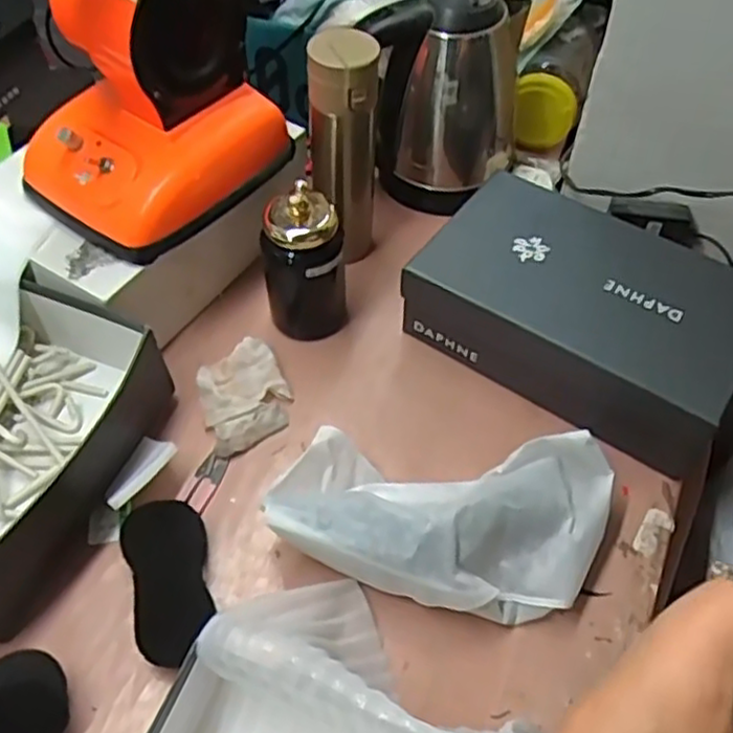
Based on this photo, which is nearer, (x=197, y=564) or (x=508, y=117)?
(x=197, y=564)

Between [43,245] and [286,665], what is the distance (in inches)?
16.85

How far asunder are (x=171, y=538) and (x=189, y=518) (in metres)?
0.02

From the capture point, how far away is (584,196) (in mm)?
788

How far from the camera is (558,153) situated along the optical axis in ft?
2.99

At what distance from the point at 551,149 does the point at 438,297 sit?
13.65 inches

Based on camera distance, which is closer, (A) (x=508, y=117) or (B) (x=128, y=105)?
(B) (x=128, y=105)

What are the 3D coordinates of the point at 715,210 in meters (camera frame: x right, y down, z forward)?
(0.365, -0.162, 0.771)

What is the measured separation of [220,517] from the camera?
2.085 feet

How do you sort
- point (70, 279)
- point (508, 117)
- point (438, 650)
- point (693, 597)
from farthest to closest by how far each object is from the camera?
point (508, 117)
point (70, 279)
point (438, 650)
point (693, 597)

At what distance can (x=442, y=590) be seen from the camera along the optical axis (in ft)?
1.79

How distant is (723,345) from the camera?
630mm

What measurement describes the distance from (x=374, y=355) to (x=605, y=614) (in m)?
0.31

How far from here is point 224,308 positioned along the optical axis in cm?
79.3

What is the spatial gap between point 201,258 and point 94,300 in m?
0.14

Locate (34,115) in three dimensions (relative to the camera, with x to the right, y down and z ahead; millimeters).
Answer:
(-438, -331, 974)

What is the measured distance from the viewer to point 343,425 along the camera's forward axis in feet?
2.31

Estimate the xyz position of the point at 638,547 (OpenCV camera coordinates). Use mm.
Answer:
(231, 154, 629)

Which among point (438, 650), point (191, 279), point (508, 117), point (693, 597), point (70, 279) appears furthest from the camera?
point (508, 117)

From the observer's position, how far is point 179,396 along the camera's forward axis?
0.70 m

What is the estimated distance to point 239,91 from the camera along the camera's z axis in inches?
27.18

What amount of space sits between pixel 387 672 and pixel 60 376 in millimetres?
403
